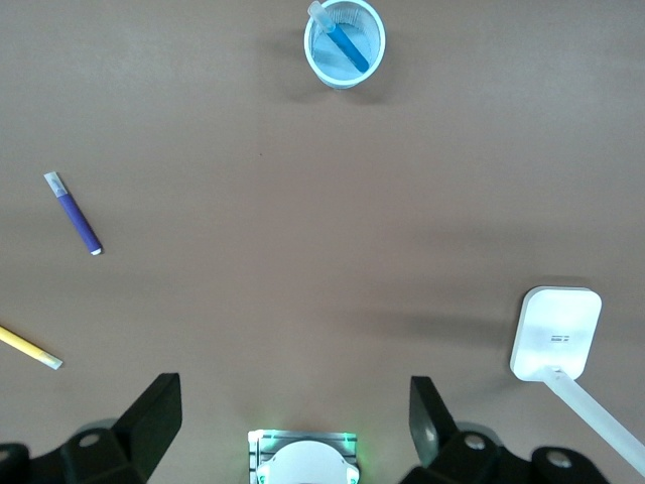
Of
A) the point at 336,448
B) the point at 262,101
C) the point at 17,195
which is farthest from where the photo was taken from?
the point at 336,448

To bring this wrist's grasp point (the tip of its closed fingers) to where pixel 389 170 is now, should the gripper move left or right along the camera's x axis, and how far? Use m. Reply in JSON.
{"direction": "right", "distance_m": 0.104}

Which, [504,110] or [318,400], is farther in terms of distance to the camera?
[318,400]

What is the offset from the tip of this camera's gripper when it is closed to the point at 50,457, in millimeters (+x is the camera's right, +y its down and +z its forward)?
(-64, -1, -58)

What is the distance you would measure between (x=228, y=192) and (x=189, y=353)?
0.933 ft

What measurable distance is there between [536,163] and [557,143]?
39 millimetres

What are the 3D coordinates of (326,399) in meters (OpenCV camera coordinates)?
(0.002, 0.272, 0.679)

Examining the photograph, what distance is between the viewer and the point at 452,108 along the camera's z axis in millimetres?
541

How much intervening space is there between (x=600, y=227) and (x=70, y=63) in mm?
800

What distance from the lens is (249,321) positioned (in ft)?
2.083

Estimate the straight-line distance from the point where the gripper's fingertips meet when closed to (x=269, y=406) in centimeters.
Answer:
57.3

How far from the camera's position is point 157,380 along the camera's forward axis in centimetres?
13.9

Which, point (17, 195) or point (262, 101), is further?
point (17, 195)

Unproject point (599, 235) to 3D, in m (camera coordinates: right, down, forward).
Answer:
(0.422, -0.013, 0.594)

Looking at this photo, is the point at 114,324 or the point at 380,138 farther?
the point at 114,324

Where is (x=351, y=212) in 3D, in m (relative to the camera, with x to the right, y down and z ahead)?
(0.039, -0.047, 0.583)

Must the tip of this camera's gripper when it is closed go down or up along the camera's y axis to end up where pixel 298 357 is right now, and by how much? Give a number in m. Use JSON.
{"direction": "down", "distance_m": 0.131}

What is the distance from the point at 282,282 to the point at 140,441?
0.498 metres

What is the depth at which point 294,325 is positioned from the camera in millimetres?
637

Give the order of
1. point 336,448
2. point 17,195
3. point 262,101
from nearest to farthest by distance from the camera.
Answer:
point 262,101 → point 17,195 → point 336,448

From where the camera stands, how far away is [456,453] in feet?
0.330

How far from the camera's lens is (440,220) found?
0.587 m

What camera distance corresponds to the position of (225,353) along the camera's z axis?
0.652 metres

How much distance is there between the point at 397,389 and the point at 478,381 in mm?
139

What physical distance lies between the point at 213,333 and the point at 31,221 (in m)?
0.322

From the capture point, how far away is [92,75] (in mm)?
528

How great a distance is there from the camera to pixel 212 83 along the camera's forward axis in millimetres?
531
